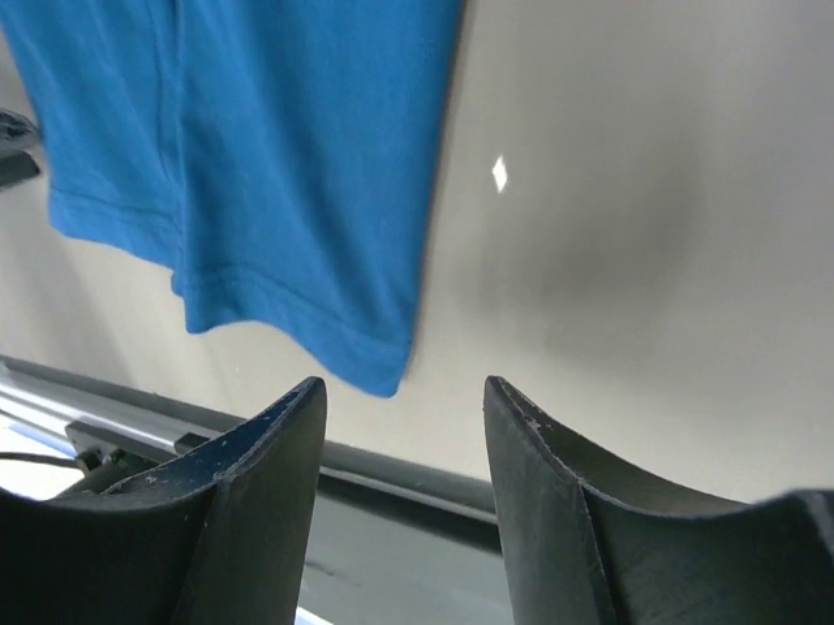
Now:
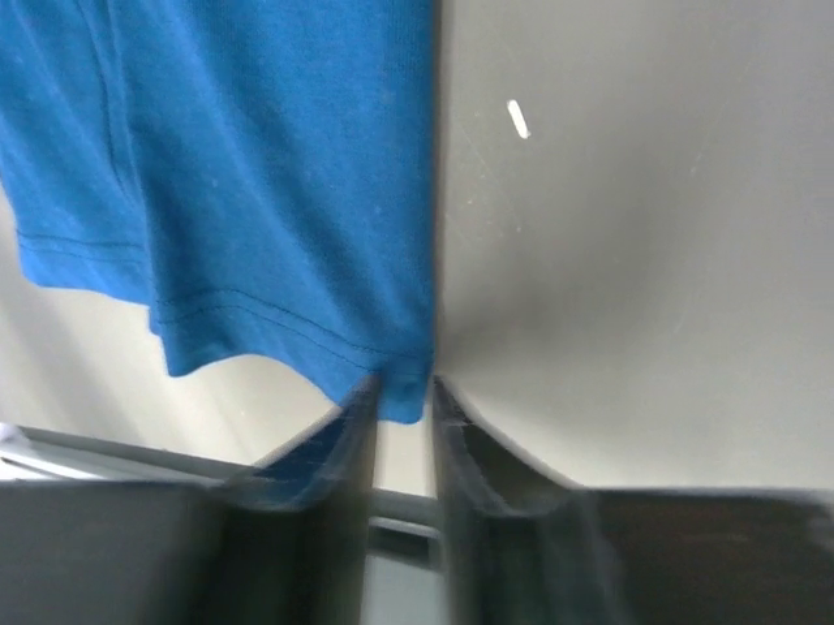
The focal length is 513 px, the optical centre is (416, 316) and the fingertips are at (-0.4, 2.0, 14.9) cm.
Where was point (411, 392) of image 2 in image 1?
[391, 372]
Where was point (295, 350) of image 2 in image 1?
[296, 323]
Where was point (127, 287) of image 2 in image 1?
[149, 248]
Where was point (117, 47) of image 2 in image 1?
[181, 56]
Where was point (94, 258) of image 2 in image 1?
[122, 219]
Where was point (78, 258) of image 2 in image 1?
[107, 217]
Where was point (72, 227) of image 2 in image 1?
[106, 190]
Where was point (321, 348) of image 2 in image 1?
[320, 325]
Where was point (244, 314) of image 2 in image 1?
[256, 288]
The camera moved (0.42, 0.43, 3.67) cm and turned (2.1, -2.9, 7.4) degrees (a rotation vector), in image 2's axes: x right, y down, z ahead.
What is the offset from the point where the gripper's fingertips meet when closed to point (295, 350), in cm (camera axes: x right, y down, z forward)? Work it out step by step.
Same point in image 1: (296, 323)
Lens distortion: small
Without the rotation = (296, 323) rotated by (-2.1, 2.9, -7.4) degrees = (326, 355)
Disparity in x = 326 − 295 = 31 px
Pixels from centre = 326 − 416 = -90 px
Depth = (focal length × move right − pixels from centre × move ahead) ÷ disparity = (513 × 0.42 − (-90) × 3.67) ÷ 31 = (215.46 − (-330.3)) ÷ 31 = 545.76 ÷ 31 = 17.6 cm
Right of the camera = (x − centre x) × depth ÷ focal length = (295 − 416) × 17.6 ÷ 513 = -4.2 cm
Down from the camera = (y − centre y) × depth ÷ focal length = (350 − 316) × 17.6 ÷ 513 = 1.2 cm
Offset = (right, down, depth) − fingertips = (-4.2, 1.2, 17.6) − (-0.4, 2.0, 14.9) = (-3.8, -0.8, 2.7) cm
Would closing now pinch that exact spot? no
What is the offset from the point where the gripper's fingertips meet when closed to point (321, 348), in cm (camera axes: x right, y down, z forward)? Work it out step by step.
Same point in image 1: (320, 325)
Lens distortion: small
Without the rotation = (320, 325) rotated by (-2.1, 2.9, -7.4) degrees = (350, 354)
Disparity in x = 350 − 321 = 29 px
Pixels from centre = 350 − 416 = -66 px
Depth = (focal length × move right − pixels from centre × move ahead) ÷ disparity = (513 × 0.42 − (-66) × 3.67) ÷ 29 = (215.46 − (-242.22)) ÷ 29 = 457.68 ÷ 29 = 15.8 cm
Right of the camera = (x − centre x) × depth ÷ focal length = (321 − 416) × 15.8 ÷ 513 = -2.9 cm
Down from the camera = (y − centre y) × depth ÷ focal length = (348 − 316) × 15.8 ÷ 513 = 1.0 cm
Offset = (right, down, depth) − fingertips = (-2.9, 1.0, 15.8) − (-0.4, 2.0, 14.9) = (-2.5, -1.0, 0.9) cm
Would closing now pinch that exact spot? maybe
